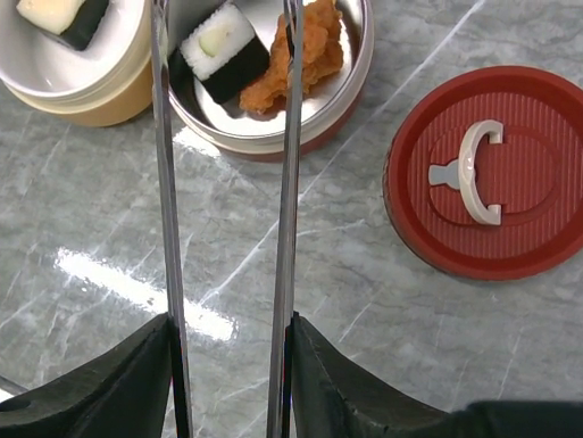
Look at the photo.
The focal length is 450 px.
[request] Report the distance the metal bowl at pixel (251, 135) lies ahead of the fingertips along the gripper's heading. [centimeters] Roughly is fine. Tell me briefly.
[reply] Looks like 12 cm.
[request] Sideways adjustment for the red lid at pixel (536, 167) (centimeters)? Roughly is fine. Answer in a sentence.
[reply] It comes to 16 cm to the right.
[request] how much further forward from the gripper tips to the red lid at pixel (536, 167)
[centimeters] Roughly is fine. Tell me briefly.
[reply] Around 11 cm to go.
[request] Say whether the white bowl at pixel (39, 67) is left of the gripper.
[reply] yes
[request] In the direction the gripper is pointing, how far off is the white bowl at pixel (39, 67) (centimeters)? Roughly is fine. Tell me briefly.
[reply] 20 cm along the approach axis.
